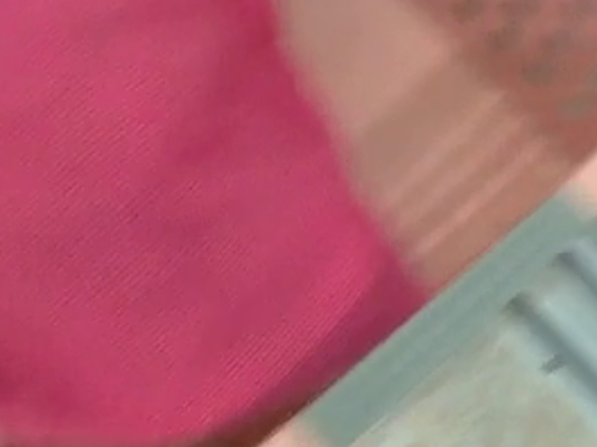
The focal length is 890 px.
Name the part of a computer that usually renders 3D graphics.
The graphics processor (GPU)
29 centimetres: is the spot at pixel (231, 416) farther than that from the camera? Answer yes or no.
No
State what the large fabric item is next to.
The pink fabric is next to a tan striped surface and a pale blue-green edge.
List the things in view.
Pink fabric, a blurry tan surface with pale stripes, a mottled reddish-brown patch, and a pale blue-green structure with dark lines are in view.
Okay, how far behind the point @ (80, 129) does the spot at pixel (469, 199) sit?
10.4 centimetres
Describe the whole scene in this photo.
A close, tilted view shows a large piece of bright pink, finely ribbed fabric filling much of the left side. Behind it is a blurry tan and brownish-pink surface with a few pale stripes. A pale blue-green area with a straight edge cuts across the lower right corner.
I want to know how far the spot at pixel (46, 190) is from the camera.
17.9 centimetres
